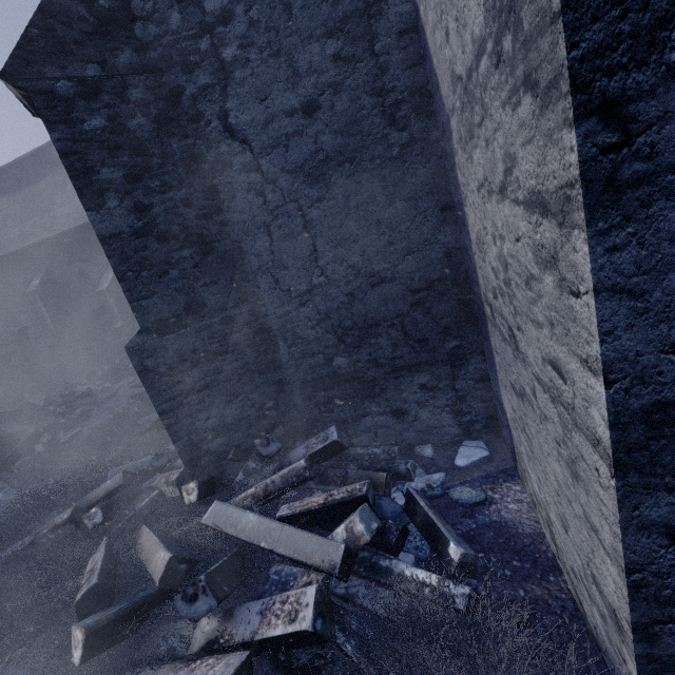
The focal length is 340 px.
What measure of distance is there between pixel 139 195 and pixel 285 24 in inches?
83.4

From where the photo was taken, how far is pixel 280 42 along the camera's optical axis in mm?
3150

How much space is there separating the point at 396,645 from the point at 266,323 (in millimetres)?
3101

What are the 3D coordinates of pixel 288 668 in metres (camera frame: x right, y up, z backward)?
(-0.30, -1.99, -2.03)

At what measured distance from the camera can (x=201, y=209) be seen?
3.69 m

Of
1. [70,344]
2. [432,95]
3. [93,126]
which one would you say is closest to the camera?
[432,95]

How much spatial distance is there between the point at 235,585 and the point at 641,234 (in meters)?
3.08

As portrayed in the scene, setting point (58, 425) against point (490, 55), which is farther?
point (58, 425)

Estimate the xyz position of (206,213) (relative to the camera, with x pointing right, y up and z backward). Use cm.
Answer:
(-145, 136, -371)

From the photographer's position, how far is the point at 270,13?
10.2 ft

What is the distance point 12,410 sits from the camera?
39.3 ft

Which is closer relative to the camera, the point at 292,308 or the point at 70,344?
the point at 292,308

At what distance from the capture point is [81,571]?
11.7 ft

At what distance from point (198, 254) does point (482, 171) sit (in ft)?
9.71

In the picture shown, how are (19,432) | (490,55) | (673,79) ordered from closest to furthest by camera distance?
1. (673,79)
2. (490,55)
3. (19,432)

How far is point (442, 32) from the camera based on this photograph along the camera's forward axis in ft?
6.89

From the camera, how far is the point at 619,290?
3.34 ft

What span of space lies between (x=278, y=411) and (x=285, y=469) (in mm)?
877

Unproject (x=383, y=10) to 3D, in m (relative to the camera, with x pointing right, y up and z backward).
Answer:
(0.40, 2.83, -2.92)

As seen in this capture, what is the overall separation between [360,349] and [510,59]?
9.67 feet

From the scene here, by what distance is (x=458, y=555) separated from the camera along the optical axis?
2467mm

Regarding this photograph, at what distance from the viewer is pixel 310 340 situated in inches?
158

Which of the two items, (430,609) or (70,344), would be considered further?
(70,344)
